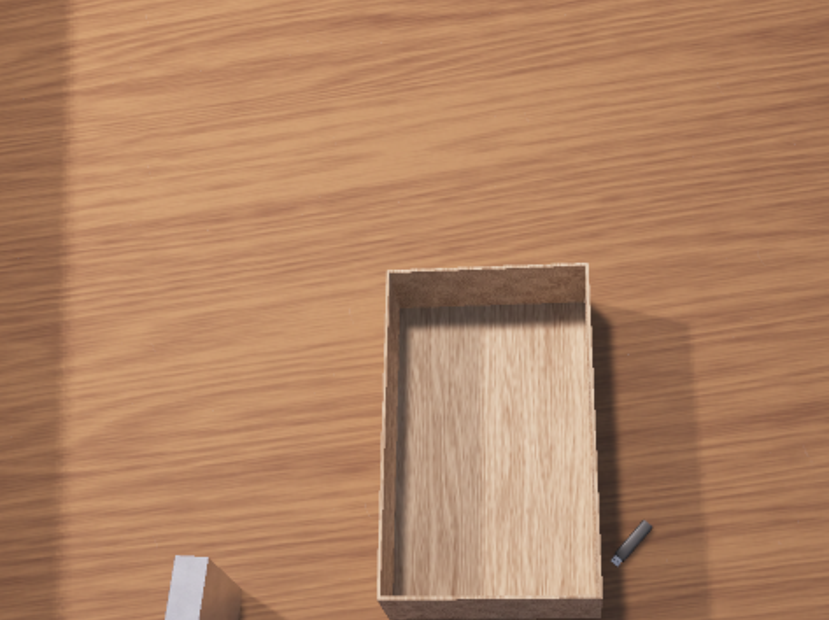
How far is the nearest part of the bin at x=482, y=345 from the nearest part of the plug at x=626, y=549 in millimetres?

10

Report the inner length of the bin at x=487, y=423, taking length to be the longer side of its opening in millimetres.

292

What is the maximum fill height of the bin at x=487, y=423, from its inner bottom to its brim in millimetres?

74

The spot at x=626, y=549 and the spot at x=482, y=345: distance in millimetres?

231

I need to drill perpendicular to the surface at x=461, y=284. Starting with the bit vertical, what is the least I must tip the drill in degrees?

90

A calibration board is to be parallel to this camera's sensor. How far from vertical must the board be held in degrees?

64

